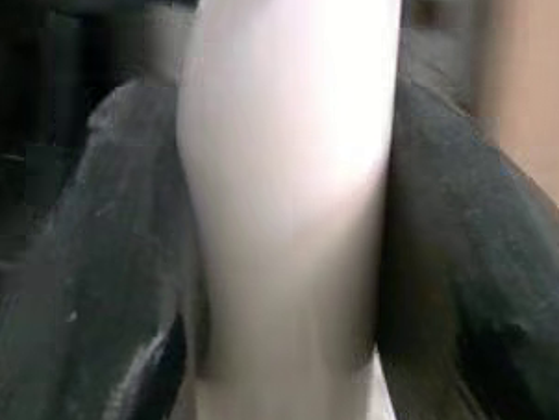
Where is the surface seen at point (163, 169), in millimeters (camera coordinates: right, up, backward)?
(-11, 4, -69)

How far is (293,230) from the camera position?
0.233 feet

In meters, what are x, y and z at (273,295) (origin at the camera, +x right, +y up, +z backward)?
(-0.001, -0.008, -0.075)

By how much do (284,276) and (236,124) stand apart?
0.02m

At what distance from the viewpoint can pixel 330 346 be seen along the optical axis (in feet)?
0.26

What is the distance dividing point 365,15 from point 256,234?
2.2 centimetres

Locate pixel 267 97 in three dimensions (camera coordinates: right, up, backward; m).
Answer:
(-0.001, 0.010, -0.066)

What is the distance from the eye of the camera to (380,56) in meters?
0.07

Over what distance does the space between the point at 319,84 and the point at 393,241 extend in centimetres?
1.7

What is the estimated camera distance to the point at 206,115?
0.226ft

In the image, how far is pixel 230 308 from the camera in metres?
0.08

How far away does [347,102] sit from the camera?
0.07m

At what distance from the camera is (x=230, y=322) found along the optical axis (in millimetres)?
77

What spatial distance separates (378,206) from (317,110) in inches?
0.51

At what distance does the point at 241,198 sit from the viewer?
0.07 metres

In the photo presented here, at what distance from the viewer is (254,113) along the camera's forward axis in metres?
0.07
